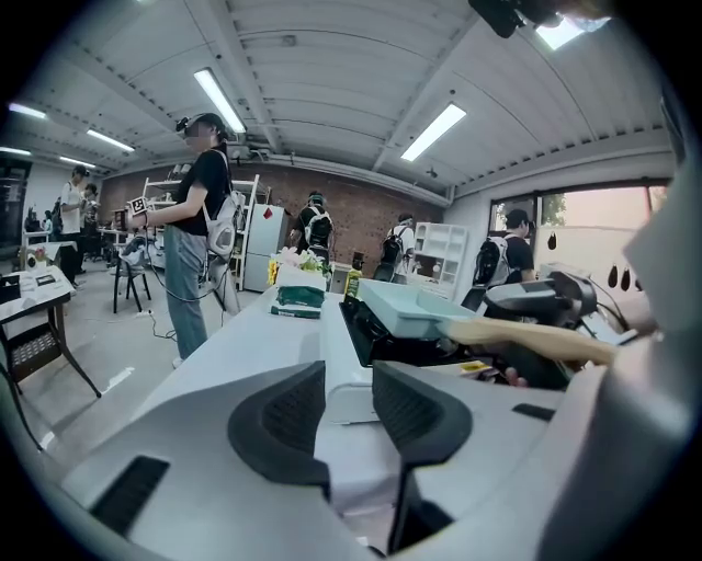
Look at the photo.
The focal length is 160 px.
Q1. camera-to-surface at (336, 215) minus camera-to-surface at (248, 244)?
[A] 0.72 meters
[B] 1.43 meters
A1. A

Q2. camera-to-surface at (291, 321) minus camera-to-surface at (338, 431)?
[A] 0.46 meters
[B] 0.25 meters
[C] 0.14 meters
A2. B

Q3. camera-to-surface at (433, 284) minus camera-to-surface at (263, 214)?
[A] 0.35 meters
[B] 0.65 meters
[C] 0.19 meters
[D] 1.20 meters
A3. B

Q4. Give an estimate of the distance between the surface at (248, 244) and the surface at (280, 329).
[A] 1.78 meters
[B] 2.80 meters
A4. B

Q5. Checking: how far is the surface at (338, 431) from the surface at (433, 284)?
[A] 3.44 meters
[B] 7.51 meters
[C] 11.09 meters
[D] 5.08 meters
A5. A

Q6. Work out how far the surface at (280, 329) is from the camera's viewpoint.
[A] 0.88 meters
[B] 0.56 meters
[C] 0.35 meters
A6. C

